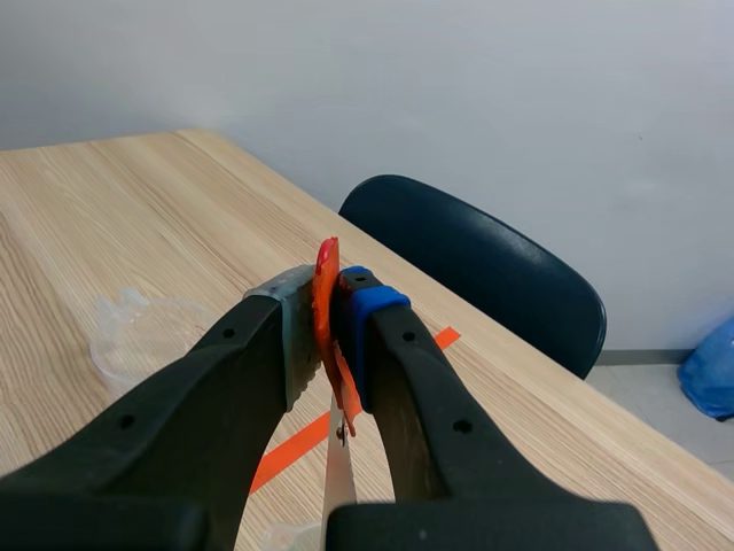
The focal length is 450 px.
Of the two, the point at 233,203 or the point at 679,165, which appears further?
the point at 679,165

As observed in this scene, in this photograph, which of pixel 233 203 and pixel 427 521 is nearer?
pixel 427 521

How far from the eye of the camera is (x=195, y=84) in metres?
0.83

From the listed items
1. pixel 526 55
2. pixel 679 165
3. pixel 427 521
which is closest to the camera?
pixel 427 521

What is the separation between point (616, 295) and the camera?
1427 millimetres

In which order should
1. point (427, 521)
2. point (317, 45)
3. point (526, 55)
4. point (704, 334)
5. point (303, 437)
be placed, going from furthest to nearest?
1. point (704, 334)
2. point (526, 55)
3. point (317, 45)
4. point (303, 437)
5. point (427, 521)

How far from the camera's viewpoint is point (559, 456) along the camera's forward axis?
443 millimetres

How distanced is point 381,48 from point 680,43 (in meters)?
0.64

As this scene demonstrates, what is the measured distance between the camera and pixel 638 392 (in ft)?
5.26

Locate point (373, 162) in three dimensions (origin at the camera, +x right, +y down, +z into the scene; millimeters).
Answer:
(-2, -245, 995)

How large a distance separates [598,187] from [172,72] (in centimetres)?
101.2

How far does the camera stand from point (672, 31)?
0.92m

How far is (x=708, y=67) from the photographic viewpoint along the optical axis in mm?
981

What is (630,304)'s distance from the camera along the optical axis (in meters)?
1.47

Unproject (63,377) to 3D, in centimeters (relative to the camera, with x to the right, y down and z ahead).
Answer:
(-28.1, 9.4, 40.2)

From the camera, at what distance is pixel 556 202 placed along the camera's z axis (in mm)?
1155

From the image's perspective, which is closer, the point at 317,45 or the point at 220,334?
the point at 220,334

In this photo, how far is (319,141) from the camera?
37.17 inches

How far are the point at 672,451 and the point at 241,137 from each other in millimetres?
869

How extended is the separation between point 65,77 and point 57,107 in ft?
0.20

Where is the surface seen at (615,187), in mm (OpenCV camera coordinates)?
(626, -222, 1156)

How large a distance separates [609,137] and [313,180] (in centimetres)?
70.6

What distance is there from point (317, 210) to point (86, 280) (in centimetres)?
34.2
